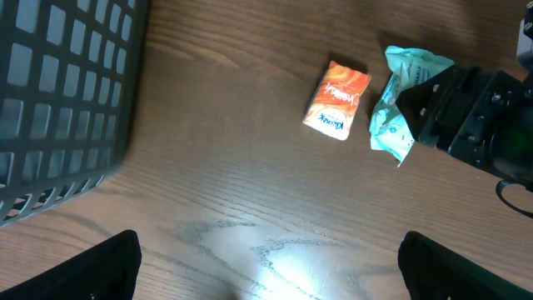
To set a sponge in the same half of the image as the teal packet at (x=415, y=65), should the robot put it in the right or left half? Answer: Right
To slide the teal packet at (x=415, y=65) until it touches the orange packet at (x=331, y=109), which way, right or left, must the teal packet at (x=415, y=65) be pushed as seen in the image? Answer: Left
